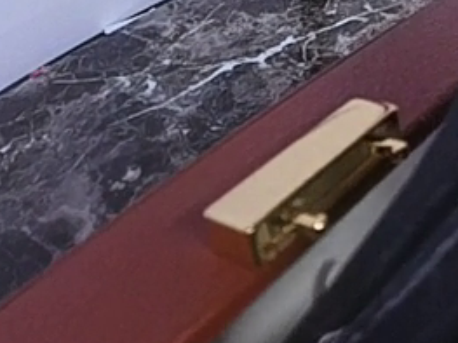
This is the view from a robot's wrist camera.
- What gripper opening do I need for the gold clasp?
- The gold clasp measures 1.2 centimeters across.
